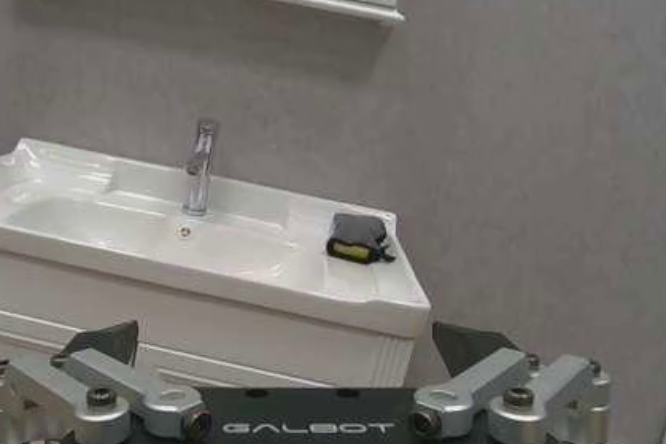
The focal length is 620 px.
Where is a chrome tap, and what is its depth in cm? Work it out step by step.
Pixel: (197, 166)
Endpoints: (192, 215), (206, 119)
Span in the image = sqrt((206 - 192)^2 + (215 - 119)^2) = 97 px
Real span ≈ 19.3 cm
Distance = focal length * real span / span in the image = 620 * 19.3 / 97 = 123.4 cm
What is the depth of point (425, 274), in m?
1.29
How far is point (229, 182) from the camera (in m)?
1.27
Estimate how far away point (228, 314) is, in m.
0.84
